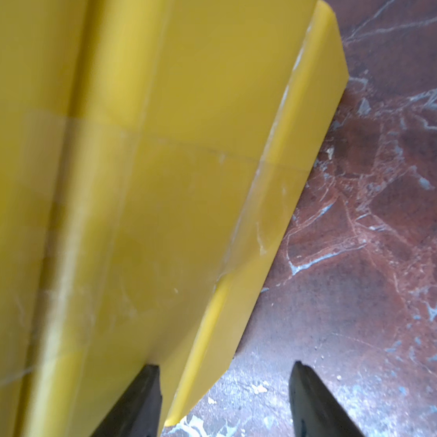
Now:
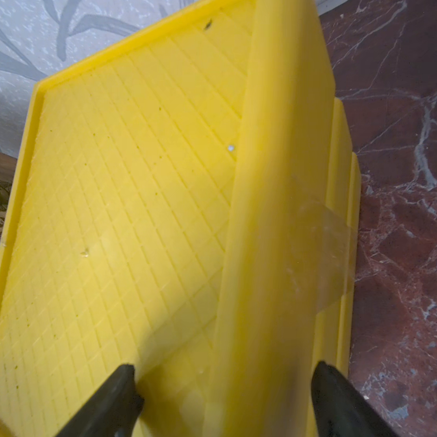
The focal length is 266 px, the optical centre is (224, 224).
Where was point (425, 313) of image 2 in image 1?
[433, 310]
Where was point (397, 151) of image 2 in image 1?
[421, 29]
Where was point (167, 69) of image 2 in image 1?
out of view
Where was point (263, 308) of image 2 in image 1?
moved
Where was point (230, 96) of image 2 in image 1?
out of view
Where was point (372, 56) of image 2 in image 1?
out of view
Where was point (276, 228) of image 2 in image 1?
moved
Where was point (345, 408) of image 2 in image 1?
on the gripper
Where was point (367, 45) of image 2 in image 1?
out of view
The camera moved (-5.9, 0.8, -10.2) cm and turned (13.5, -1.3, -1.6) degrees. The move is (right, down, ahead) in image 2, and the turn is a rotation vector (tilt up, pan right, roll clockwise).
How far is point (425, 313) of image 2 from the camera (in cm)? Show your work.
Same point in image 1: (433, 310)
Lens distortion: small, but non-square pixels can throw off triangulation
Depth ≈ 22.9 cm
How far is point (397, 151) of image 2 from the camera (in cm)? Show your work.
Same point in image 1: (421, 29)
Lens distortion: small, but non-square pixels can throw off triangulation
Depth ≈ 26.0 cm
